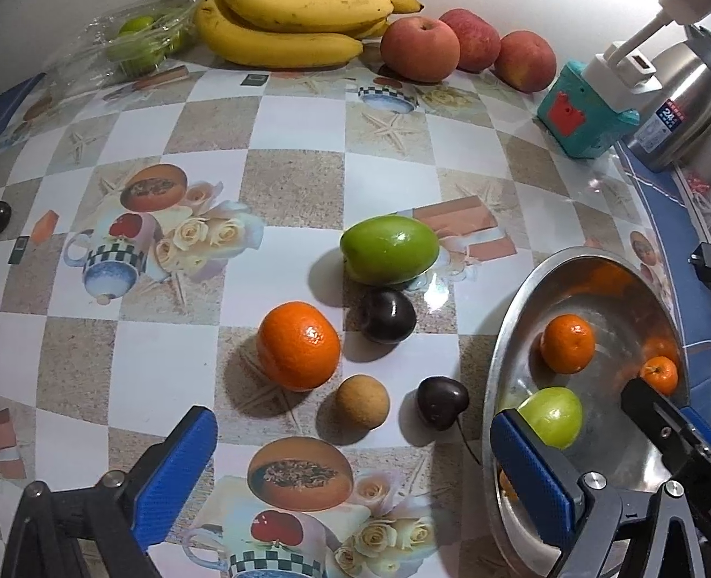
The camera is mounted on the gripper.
Next: the tangerine @ 298,345 or the green fruit @ 389,249, which is closer to the camera?

The tangerine.

Estimate, in the real 3D scene, the distance from the small brown longan @ 361,401 to the green fruit @ 389,249. Answer in centimetres.

Roughly 7.3 cm.

In this picture, how far from the camera is the small brown longan @ 361,401 (centimetres)?

Roughly 14.3 cm.

The spot at pixel 498,218 or the spot at pixel 106,464: which one is farther away from the camera?

The spot at pixel 498,218.

More than 30 cm between the camera and the spot at pixel 109,308? (Y/N)

N.

